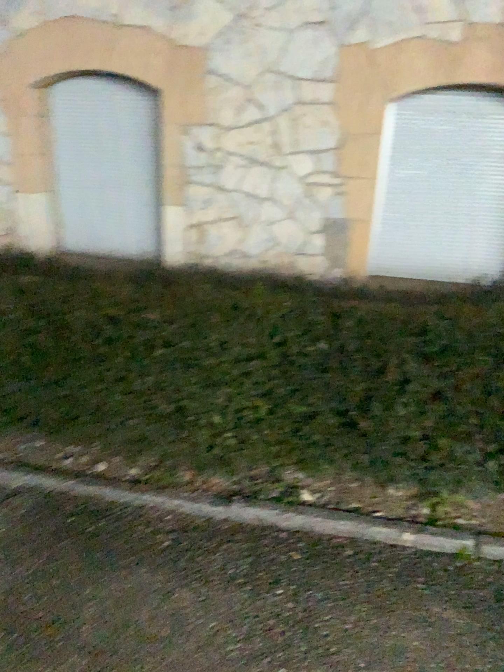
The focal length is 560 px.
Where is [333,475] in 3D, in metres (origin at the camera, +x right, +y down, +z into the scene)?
(0.32, 0.57, 2.16)

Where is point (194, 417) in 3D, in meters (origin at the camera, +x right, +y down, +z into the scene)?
(-0.22, 0.34, 2.15)

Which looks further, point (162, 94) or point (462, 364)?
point (162, 94)

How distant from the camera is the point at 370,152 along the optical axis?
462 centimetres

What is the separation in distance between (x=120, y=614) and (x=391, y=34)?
4350 millimetres

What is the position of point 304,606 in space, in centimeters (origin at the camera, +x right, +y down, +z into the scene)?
(17, 88, 175)

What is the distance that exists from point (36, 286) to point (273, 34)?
3296mm

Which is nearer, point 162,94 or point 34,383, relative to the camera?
point 34,383

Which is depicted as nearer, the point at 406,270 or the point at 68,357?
the point at 68,357

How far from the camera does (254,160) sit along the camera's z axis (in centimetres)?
480

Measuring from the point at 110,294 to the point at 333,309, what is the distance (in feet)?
2.86

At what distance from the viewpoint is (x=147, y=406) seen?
2223 millimetres

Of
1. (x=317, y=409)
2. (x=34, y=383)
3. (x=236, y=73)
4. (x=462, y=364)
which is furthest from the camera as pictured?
(x=236, y=73)

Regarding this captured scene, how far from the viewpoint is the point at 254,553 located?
1963mm

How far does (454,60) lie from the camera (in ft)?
14.0

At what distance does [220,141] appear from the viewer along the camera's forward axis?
15.7ft

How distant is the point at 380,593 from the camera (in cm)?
180

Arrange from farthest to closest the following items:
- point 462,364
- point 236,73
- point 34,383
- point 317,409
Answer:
1. point 236,73
2. point 34,383
3. point 317,409
4. point 462,364

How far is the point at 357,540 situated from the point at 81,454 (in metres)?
1.21

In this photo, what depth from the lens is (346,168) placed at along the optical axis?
470 cm

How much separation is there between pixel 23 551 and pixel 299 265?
3.48m

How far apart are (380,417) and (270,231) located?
3.19 metres

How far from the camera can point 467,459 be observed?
1.97 metres
